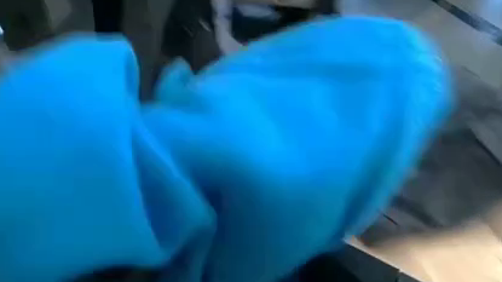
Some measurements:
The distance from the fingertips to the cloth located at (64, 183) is 5.2 centimetres.
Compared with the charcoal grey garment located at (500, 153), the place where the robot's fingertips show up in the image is lower.
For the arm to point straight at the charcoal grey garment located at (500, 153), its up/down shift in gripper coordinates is 6.9 centimetres down.
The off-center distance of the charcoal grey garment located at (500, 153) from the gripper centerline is 31.1 centimetres to the right.
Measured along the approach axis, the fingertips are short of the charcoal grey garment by 29.6 centimetres.
